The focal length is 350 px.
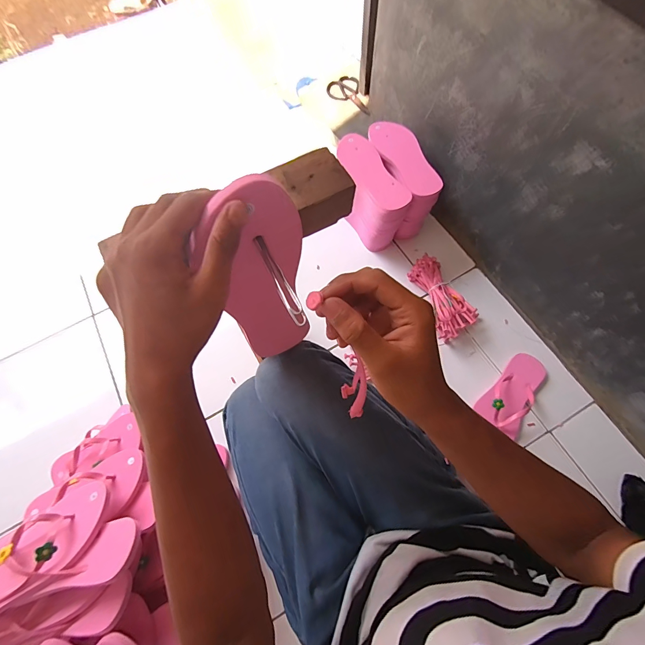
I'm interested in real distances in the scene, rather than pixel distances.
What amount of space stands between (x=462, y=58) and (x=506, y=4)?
0.113m

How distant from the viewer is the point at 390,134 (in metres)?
0.814

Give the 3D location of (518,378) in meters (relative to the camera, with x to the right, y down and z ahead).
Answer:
(0.423, 0.121, 0.753)

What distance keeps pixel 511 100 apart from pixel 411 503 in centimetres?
67.7

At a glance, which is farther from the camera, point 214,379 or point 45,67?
point 45,67

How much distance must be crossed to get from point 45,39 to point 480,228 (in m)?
2.482

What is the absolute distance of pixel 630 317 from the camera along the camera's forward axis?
595mm

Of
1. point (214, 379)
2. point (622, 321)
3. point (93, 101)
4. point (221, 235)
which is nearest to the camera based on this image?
point (221, 235)

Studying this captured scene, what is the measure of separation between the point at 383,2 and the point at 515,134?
1.441ft

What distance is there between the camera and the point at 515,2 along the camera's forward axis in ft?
1.743

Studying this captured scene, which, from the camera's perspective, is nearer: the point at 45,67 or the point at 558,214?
the point at 558,214

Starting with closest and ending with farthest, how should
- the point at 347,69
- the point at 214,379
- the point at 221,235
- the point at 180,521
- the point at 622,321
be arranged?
the point at 221,235
the point at 180,521
the point at 622,321
the point at 214,379
the point at 347,69

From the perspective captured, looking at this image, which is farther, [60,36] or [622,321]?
[60,36]

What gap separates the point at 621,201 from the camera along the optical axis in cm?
52.8

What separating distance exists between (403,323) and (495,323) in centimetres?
67.6

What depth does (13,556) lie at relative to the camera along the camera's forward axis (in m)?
0.459

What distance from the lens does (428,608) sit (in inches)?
11.36

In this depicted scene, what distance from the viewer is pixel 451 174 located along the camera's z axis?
82.0cm

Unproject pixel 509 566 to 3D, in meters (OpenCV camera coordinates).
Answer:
(0.212, 0.276, 0.395)

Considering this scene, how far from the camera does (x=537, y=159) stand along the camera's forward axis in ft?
2.026

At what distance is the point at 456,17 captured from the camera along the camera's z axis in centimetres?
62.5

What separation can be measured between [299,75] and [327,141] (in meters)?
0.597

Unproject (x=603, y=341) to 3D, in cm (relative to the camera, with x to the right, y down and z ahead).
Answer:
(53.3, 3.6, 66.1)
